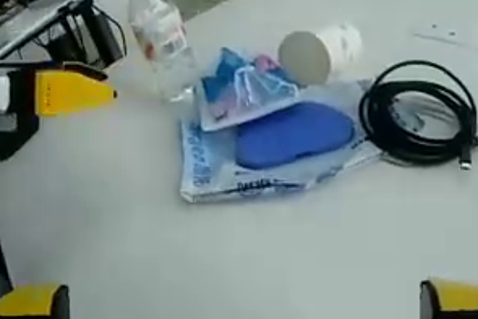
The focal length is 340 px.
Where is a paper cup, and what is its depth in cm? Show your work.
Pixel: (315, 57)
Edge pixels: (317, 31), (325, 81)
Apparent span = √((325 - 317)² + (81 - 31)²) = 51 px
Actual span ≈ 5.2 cm
Depth = focal length · actual span / apparent span = 340 · 5.2 / 51 = 34.7 cm
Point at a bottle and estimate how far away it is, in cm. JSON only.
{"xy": [157, 21], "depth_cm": 35.8}
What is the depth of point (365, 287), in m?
0.19
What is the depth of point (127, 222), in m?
0.28
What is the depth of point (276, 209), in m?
0.26
